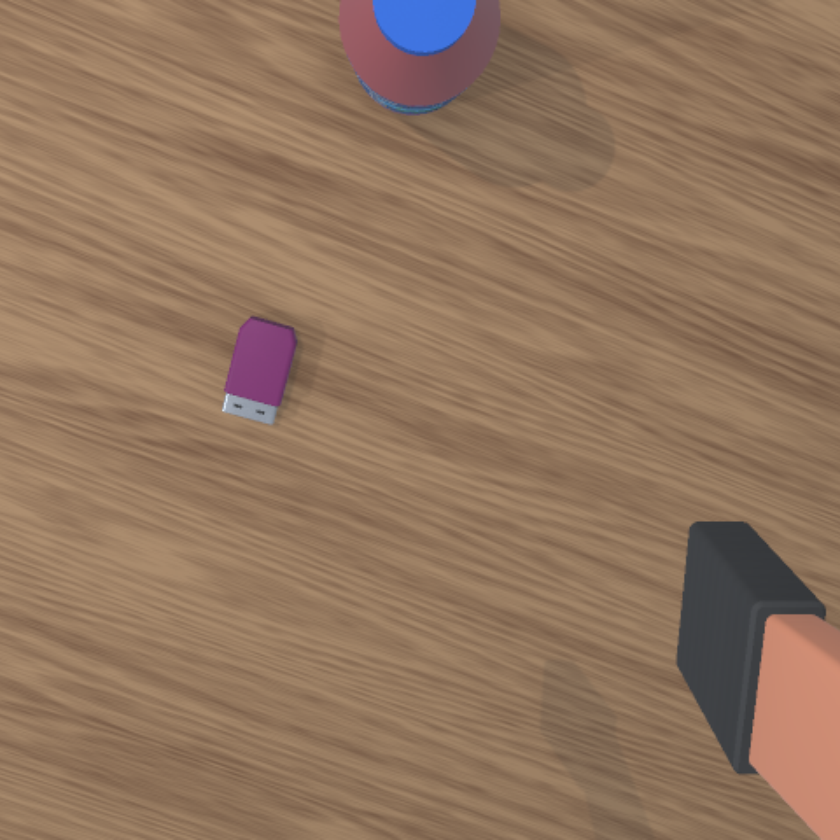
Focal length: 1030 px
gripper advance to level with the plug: 34 cm
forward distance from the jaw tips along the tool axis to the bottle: 18 cm
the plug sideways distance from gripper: left by 5 cm
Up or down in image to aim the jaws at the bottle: up
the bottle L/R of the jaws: right
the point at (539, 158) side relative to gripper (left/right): right
